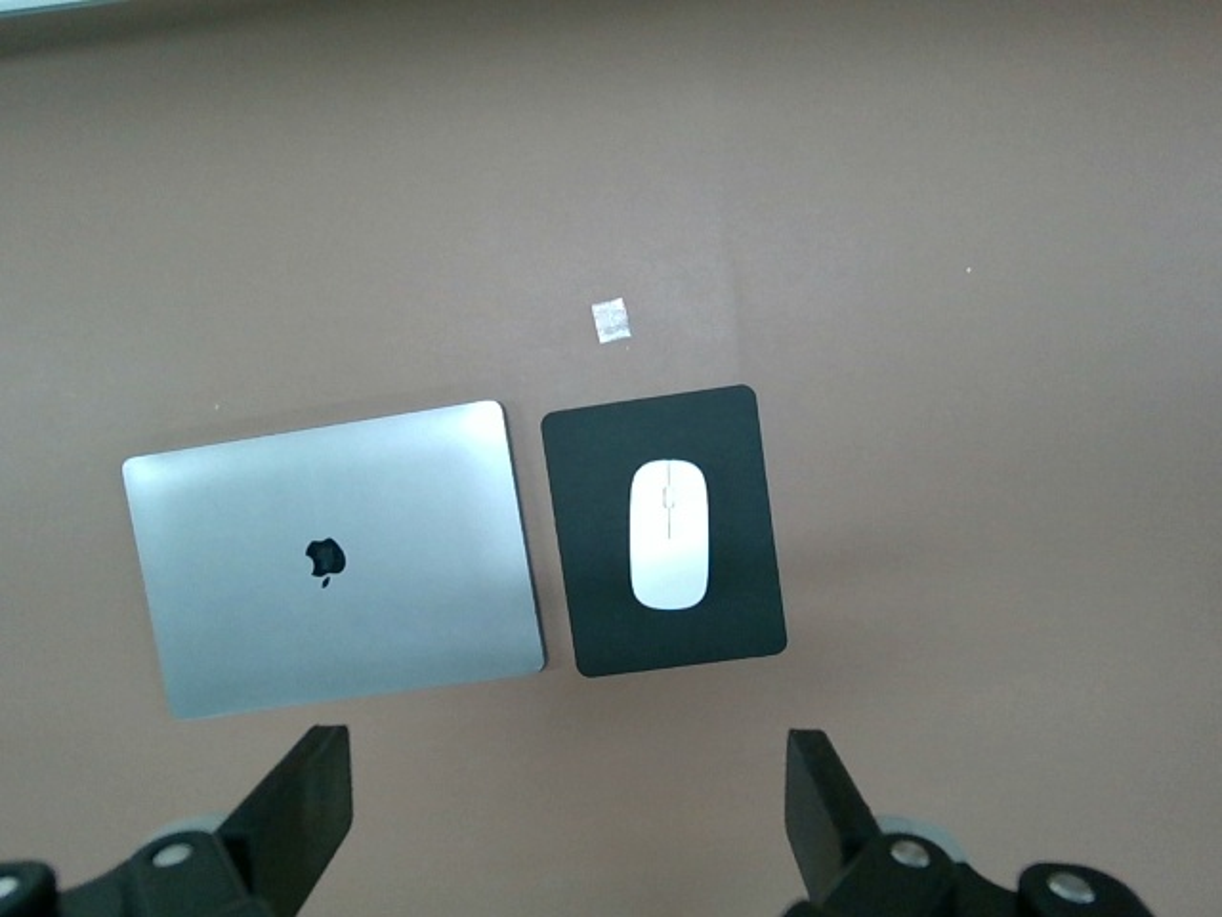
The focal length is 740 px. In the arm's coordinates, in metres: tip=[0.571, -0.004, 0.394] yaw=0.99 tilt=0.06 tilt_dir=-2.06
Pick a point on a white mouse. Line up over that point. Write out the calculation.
White mouse: pixel (669, 505)
Spot straight below the gripper: (636, 500)
Gap right in the image: about 0.025 m
Gap up in the image: about -0.003 m
Image right, in the arm's axes = (cos(yaw), sin(yaw)) = (cos(0.99), sin(0.99)) = (0.549, 0.836)
Image up, in the arm's axes = (-sin(yaw), cos(yaw)) = (-0.836, 0.549)
Move = gap right * image right + gap up * image up = 0.025 * (0.549, 0.836) + (-0.003) * (-0.836, 0.549) = (0.016, 0.019) m
Goal = tip + move = (0.571, -0.004) + (0.016, 0.019) = (0.587, 0.015) m
Length of the move = sqrt(0.016^2 + 0.019^2) = 0.025 m
Lined up already (within 0.02 m)? 0.025 >= 0.02, so no
